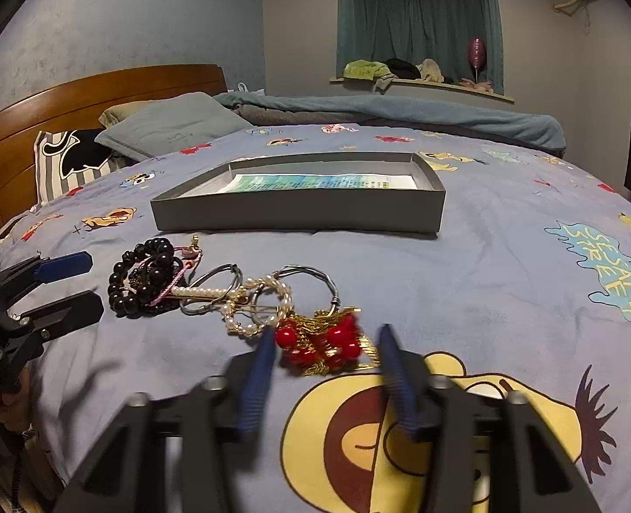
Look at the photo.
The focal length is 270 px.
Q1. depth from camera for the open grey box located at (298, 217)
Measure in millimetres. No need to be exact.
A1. About 218mm from the camera.

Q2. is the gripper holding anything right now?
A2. no, the jaws at the bottom are open and nothing is gripped between them.

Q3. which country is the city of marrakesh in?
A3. morocco

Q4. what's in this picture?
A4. a bed with a cartoon-print sheet has some beaded jewelry and an open grey box on it, with black and blue gripper jaws in the foreground.

